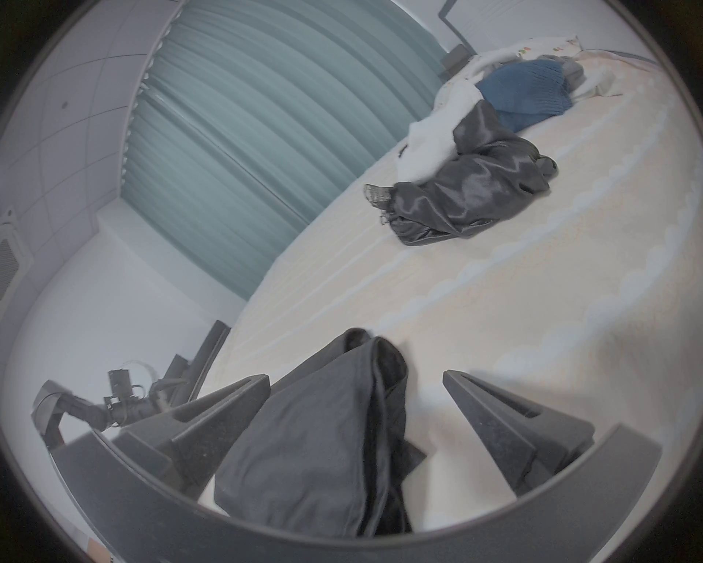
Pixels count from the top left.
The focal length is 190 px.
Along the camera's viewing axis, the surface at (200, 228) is 69.6 inches out.
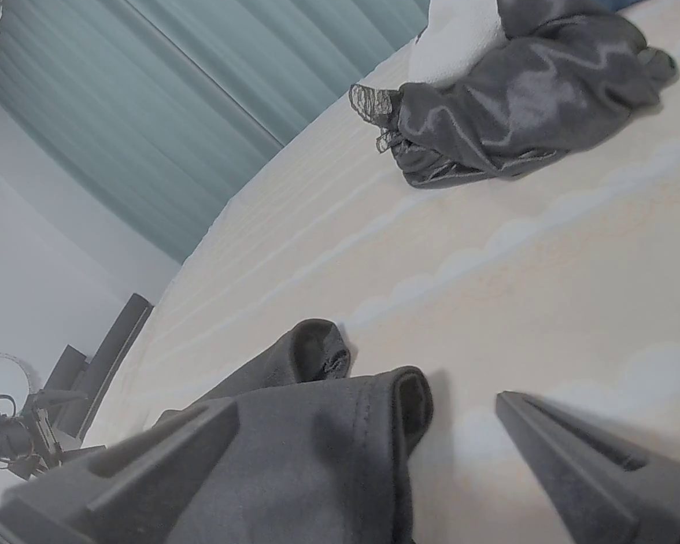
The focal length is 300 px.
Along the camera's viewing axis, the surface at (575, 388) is 2.9 inches out.
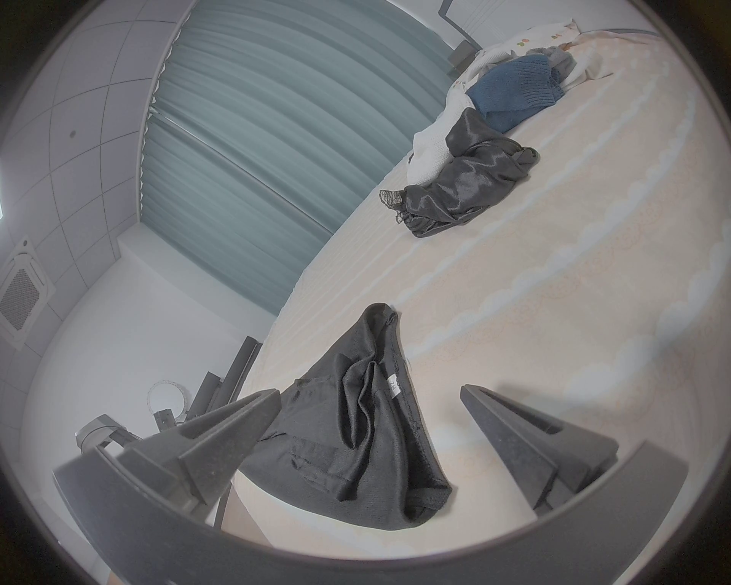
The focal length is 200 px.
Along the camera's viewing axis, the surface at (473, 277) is 6.3 inches out.
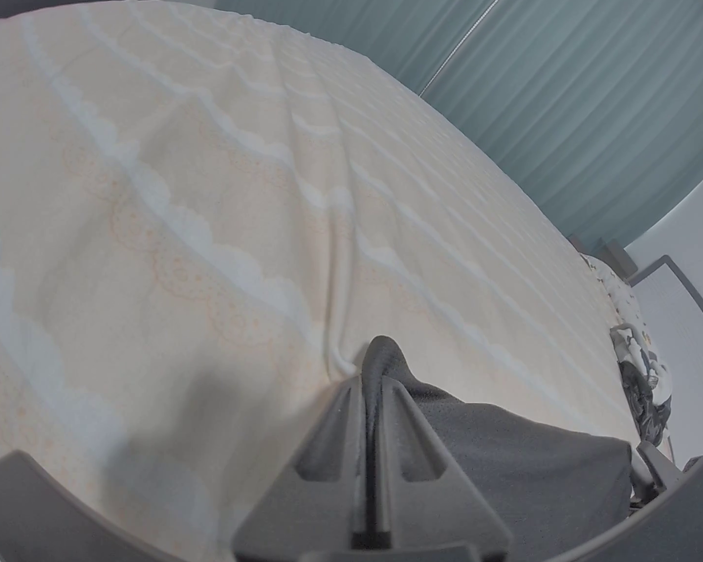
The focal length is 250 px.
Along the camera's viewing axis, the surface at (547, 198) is 48.5 inches out.
